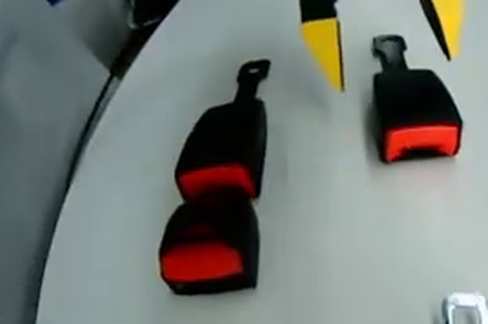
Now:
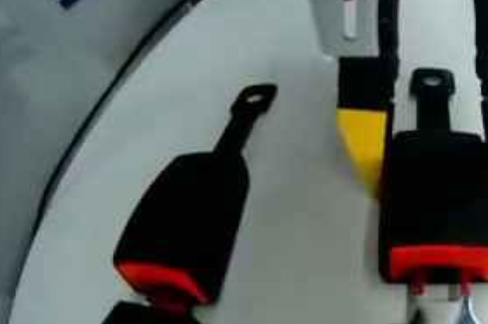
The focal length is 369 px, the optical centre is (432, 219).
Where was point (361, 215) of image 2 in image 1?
[355, 128]
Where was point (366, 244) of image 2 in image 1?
[363, 145]
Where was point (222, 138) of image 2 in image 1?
[237, 96]
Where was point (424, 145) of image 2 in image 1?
[391, 79]
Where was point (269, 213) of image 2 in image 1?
[286, 137]
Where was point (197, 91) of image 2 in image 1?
[199, 70]
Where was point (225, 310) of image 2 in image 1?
[264, 203]
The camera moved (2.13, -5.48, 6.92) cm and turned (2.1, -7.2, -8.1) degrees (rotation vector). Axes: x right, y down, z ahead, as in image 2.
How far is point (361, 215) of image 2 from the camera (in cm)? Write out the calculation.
In image 1: (355, 128)
Lens distortion: small
Corrected for the turn = (355, 128) rotated by (-2.1, 7.2, 8.1) degrees = (415, 137)
Disparity in y = 137 - 215 = -78 px
Pixels from centre = 137 - 219 = -82 px
Depth = (focal length × move down - pixels from centre × move ahead) / disparity = (369 × (-5.48) - (-82) × 6.92) / (-78) = (-2022.12 - (-567.44)) / (-78) = -1454.68 / (-78) = 18.6 cm
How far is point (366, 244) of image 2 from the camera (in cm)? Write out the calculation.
In image 1: (363, 145)
Lens distortion: small
Corrected for the turn = (363, 145) rotated by (-2.1, 7.2, 8.1) degrees = (420, 154)
Disparity in y = 154 - 244 = -90 px
Pixels from centre = 154 - 219 = -65 px
Depth = (focal length × move down - pixels from centre × move ahead) / disparity = (369 × (-5.48) - (-65) × 6.92) / (-90) = (-2022.12 - (-449.8)) / (-90) = -1572.32 / (-90) = 17.5 cm
